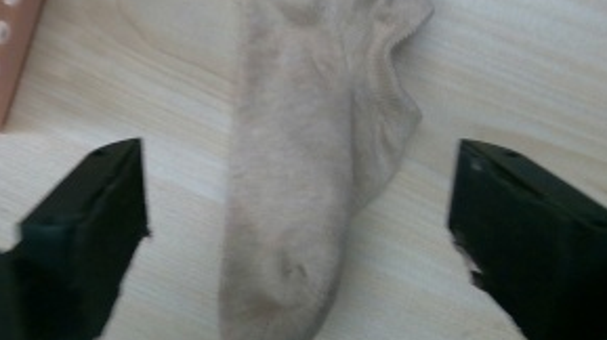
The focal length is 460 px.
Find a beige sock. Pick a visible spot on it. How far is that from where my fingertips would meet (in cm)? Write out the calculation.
Where the fingertips would meet: at (293, 167), depth ≈ 11.2 cm
Beige sock: at (337, 5), depth ≈ 17.7 cm
Forward = object depth - fingertip depth = 17.7 - 11.2 = 6.5 cm
Right of the fingertips ≈ 2.2 cm
Down from the fingertips ≈ -5.9 cm
Total distance = √(forward² + right² + down²) = √(6.5² + 2.2² + (-5.9)²) = 9.0 cm
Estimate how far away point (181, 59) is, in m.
0.185
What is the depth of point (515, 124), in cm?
17.2
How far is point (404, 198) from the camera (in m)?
0.179
